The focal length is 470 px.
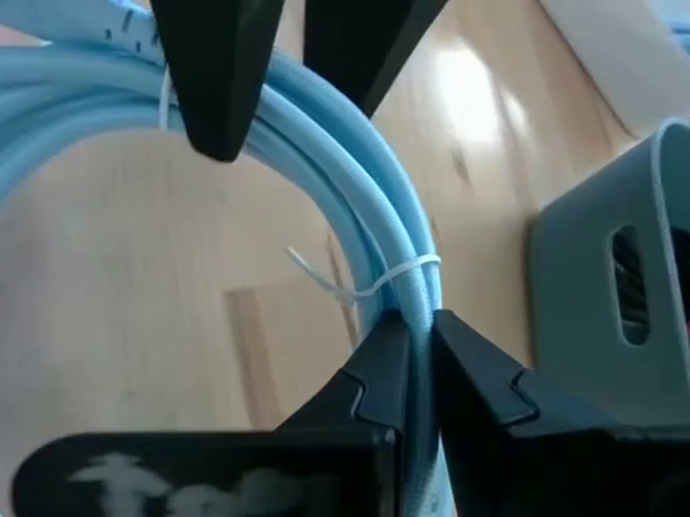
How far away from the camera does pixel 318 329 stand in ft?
0.593

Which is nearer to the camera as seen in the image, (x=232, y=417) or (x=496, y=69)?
(x=232, y=417)

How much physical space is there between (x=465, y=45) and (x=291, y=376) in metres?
0.209

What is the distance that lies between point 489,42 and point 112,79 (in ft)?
0.786

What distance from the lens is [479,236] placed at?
0.231 meters

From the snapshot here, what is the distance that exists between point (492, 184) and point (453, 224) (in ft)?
0.132

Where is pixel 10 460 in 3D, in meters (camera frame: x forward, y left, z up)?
(0.133, 0.090, -0.055)

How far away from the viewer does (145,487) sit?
38 mm

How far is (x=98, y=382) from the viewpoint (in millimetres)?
146

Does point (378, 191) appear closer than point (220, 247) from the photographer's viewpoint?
Yes

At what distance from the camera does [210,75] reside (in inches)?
3.45

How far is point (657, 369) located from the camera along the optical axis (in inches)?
6.42

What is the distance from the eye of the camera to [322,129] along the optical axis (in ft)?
0.326

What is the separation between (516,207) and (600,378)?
0.100 meters

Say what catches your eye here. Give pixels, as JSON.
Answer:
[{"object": "white tie", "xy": [407, 275]}, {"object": "light blue cable coil", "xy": [357, 185]}]

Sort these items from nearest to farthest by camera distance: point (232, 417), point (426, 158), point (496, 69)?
point (232, 417) < point (426, 158) < point (496, 69)

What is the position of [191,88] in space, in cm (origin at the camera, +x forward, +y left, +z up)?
(9.1, 2.9, 3.3)

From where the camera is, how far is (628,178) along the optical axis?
19.1 centimetres
